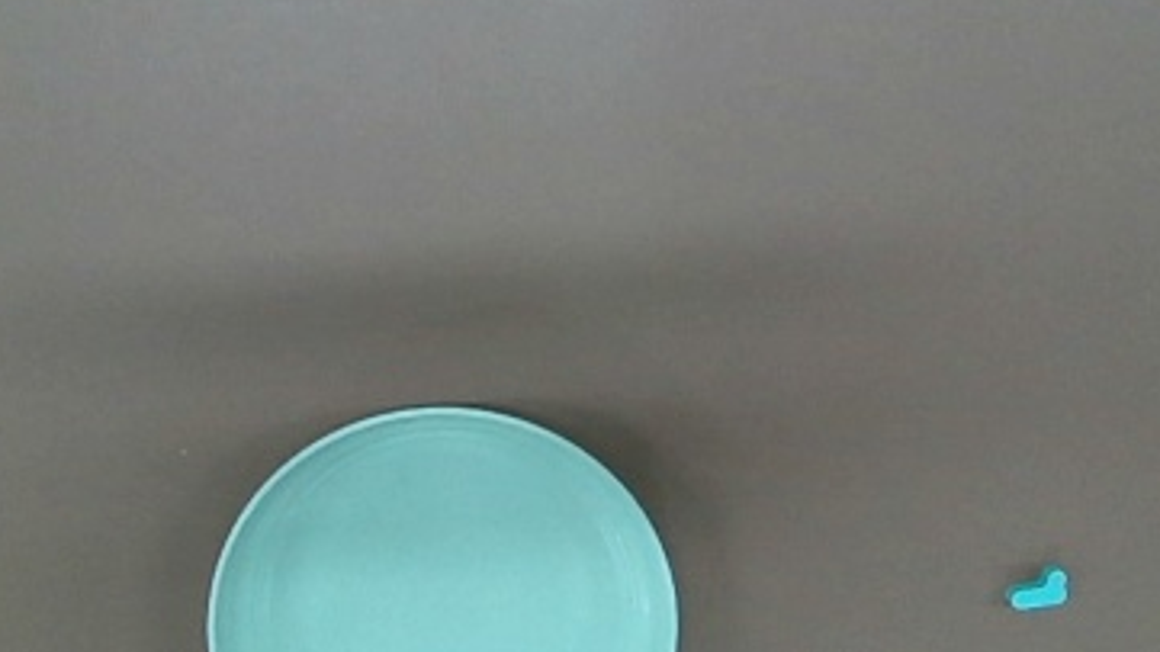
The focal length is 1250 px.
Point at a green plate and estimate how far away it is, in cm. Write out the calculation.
Location: (445, 599)
Endpoints: (210, 627), (676, 627)
Apparent size = 676 − 210 = 466 px
Physical size ≈ 19.8 cm
Distance = focal length × physical size ÷ apparent size = 1250 × 19.8 ÷ 466 = 53.1 cm
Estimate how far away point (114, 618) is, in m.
0.55
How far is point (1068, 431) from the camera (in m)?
0.55
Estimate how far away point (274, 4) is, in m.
0.51
